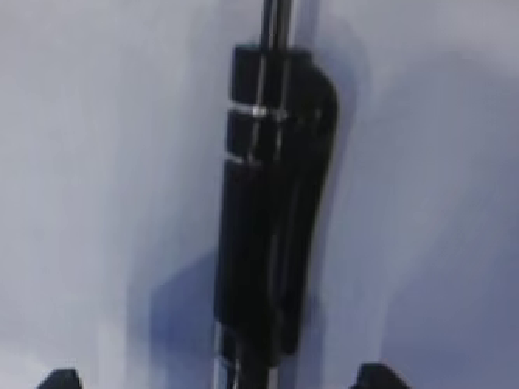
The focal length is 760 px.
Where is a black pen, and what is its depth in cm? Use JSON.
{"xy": [285, 103], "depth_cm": 10.7}
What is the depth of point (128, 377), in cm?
13.7
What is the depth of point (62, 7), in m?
0.12
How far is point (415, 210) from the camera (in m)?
0.12
